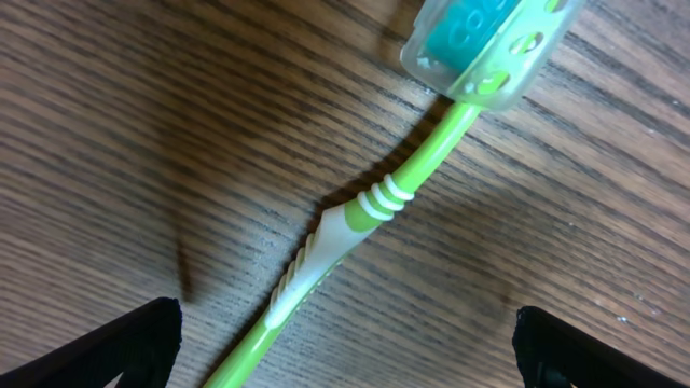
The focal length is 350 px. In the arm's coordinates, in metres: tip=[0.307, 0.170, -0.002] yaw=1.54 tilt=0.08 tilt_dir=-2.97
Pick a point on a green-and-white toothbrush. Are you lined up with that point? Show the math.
Green-and-white toothbrush: pixel (480, 46)
Going straight down, the gripper lands at: (343, 302)
Error right in the image ≈ 0.024 m
Error up in the image ≈ 0.068 m
Image right, in the arm's axes = (cos(yaw), sin(yaw)) = (cos(1.54), sin(1.54)) = (0.031, 1.000)
Image up, in the arm's axes = (-sin(yaw), cos(yaw)) = (-1.000, 0.031)
Move = error right × image right + error up × image up = 0.024 × (0.031, 1.000) + 0.068 × (-1.000, 0.031) = (-0.067, 0.026) m
Goal = tip + move = (0.307, 0.170) + (-0.067, 0.026) = (0.240, 0.196) m
Length of the move = √((-0.067)² + 0.026²) = 0.072 m
Lined up (within 0.02 m)? 0.072 ≥ 0.02, so no
